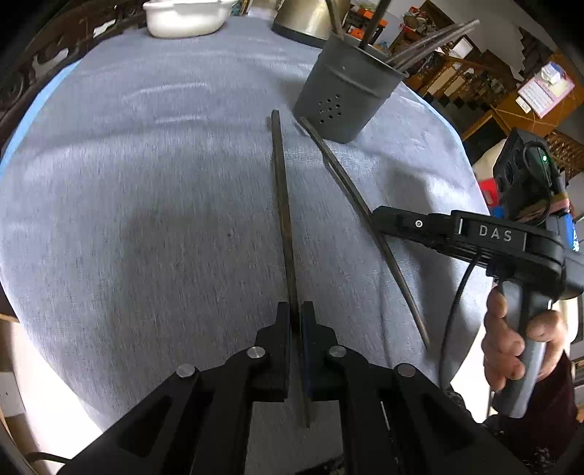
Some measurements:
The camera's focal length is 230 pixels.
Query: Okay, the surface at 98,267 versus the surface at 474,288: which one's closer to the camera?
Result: The surface at 98,267
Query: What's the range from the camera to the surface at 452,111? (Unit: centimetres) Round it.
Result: 190 centimetres
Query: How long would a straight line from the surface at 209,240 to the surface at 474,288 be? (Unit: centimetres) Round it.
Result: 31 centimetres
